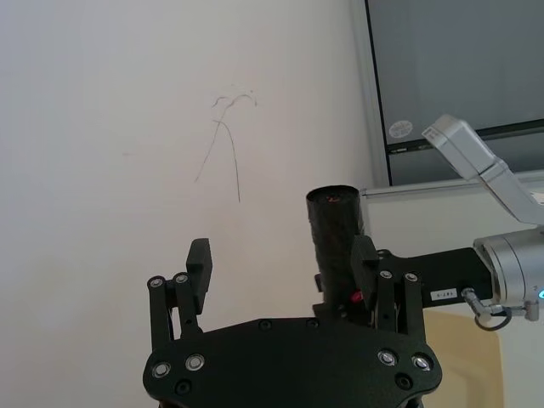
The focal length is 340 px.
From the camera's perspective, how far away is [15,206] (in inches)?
8.23

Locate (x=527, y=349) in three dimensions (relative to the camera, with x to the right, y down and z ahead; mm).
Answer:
(553, 312, 715)

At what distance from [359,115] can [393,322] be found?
950 millimetres

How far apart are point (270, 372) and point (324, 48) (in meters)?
0.74

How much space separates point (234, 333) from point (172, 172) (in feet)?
0.73

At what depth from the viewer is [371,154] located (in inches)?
44.66

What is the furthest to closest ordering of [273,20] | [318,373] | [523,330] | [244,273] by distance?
[523,330]
[273,20]
[244,273]
[318,373]

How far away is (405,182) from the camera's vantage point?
49.78 inches

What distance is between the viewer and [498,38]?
1.02 meters

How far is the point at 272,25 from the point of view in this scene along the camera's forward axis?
1.641ft

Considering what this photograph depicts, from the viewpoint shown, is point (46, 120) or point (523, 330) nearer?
point (46, 120)

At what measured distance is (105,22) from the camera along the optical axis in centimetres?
25.1

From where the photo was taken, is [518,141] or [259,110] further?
[518,141]

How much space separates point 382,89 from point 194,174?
41.61 inches

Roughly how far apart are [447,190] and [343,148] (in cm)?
28.0

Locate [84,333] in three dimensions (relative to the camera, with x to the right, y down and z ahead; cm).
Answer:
(-14.4, 9.9, 25.5)

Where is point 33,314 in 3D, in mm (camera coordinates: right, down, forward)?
(-161, 74, 224)

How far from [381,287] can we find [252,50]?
392mm

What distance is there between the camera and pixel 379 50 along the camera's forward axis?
1166 millimetres

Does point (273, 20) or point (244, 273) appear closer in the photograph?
point (244, 273)

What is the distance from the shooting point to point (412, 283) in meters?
0.15

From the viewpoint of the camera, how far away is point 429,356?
109mm

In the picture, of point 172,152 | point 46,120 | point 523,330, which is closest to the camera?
point 46,120
